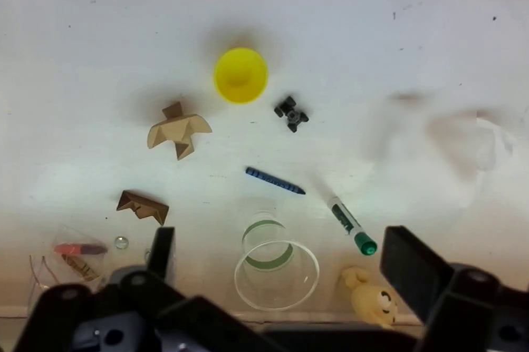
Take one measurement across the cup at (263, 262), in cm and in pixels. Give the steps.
Real size ≈ 12.6 cm
Endpoints: (241, 242), (304, 301)
Size in pixels = √((304 - 241)² + (301 - 242)²) = 86 px
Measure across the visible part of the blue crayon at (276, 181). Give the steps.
Real size ≈ 8.4 cm
Endpoints: (246, 169), (305, 193)
Size in pixels = √((305 - 246)² + (193 - 169)²) = 64 px
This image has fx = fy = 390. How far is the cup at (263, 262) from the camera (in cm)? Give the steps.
Depth = focal length · real size / size in pixels = 390 · 12.6 / 86 = 57.1 cm
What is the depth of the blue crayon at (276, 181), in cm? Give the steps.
Depth = focal length · real size / size in pixels = 390 · 8.4 / 64 = 51.2 cm
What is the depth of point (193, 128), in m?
0.439
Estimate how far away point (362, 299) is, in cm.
52.4
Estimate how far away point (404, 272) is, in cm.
14.2
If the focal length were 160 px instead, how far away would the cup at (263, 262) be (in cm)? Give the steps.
Depth = focal length · real size / size in pixels = 160 · 12.6 / 86 = 23.4 cm
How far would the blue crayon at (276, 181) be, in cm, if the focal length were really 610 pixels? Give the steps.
Depth = focal length · real size / size in pixels = 610 · 8.4 / 64 = 80.1 cm
